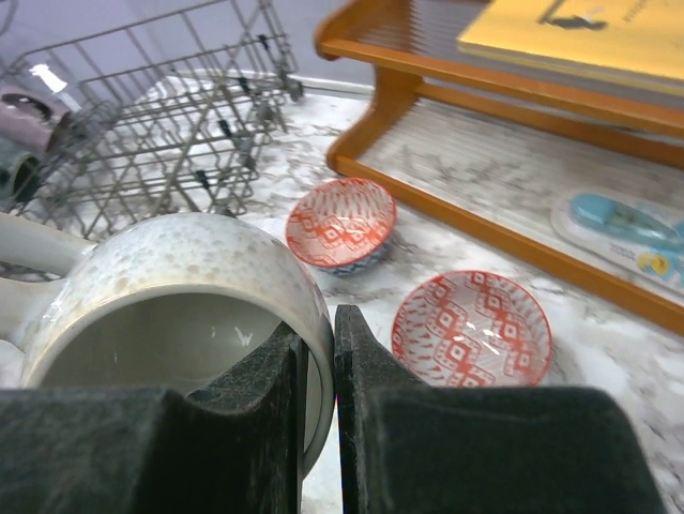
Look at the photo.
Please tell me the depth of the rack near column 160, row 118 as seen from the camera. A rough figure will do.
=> roughly 76 centimetres
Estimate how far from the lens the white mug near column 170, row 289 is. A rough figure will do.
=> roughly 10 centimetres
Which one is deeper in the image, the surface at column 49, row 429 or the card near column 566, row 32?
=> the card near column 566, row 32
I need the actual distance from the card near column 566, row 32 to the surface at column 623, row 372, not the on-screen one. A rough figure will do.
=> roughly 27 centimetres
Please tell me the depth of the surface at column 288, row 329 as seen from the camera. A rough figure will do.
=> roughly 11 centimetres
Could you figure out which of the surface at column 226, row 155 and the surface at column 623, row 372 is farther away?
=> the surface at column 226, row 155
